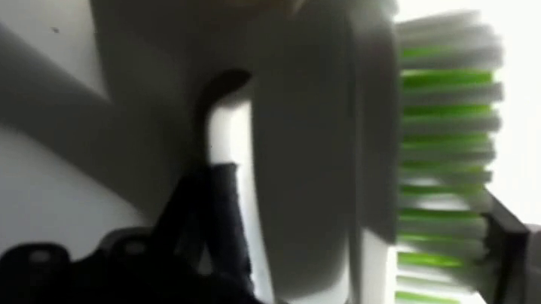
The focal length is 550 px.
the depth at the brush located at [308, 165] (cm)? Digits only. 15.6
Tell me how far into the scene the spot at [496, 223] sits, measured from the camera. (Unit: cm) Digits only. 13.3
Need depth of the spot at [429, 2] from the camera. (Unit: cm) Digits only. 14.3
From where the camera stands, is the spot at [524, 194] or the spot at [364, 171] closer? spot at [364, 171]
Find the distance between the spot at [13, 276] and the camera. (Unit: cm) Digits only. 10.0
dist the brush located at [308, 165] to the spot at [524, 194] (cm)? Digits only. 6.6
